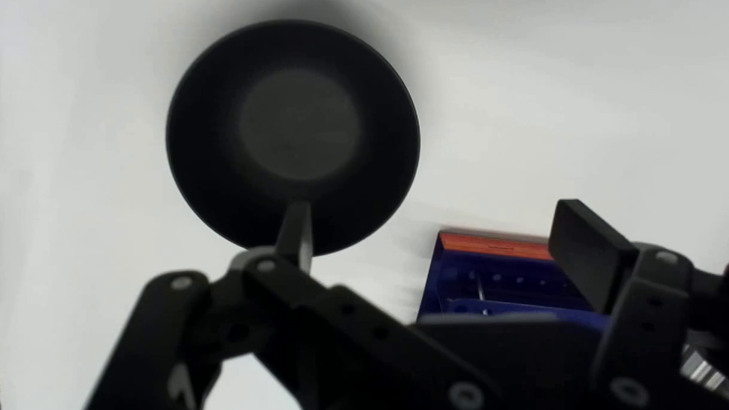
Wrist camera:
deeper of the black bowl @ (298, 123) and pixel (622, 312): black bowl @ (298, 123)
farther item, pixel (558, 341) vs pixel (439, 245): pixel (439, 245)
depth reading for pixel (335, 73) (centimeters): 35.0
camera depth of the blue rack @ (507, 269) (centimeters): 40.7
